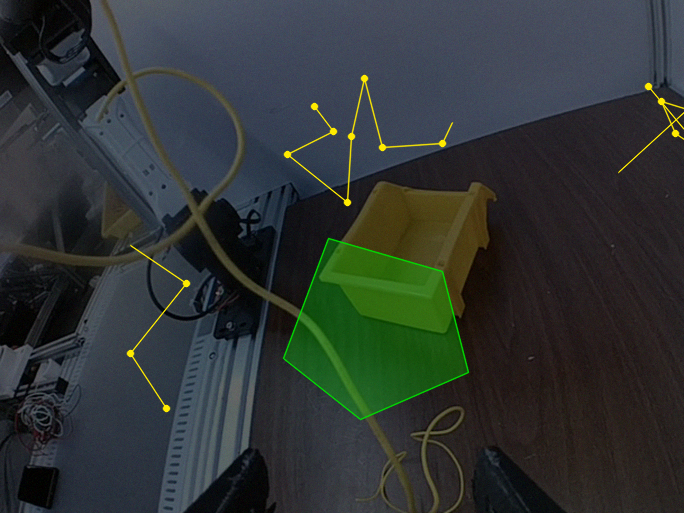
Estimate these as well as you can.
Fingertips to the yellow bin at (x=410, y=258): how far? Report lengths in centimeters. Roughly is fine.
35 cm.
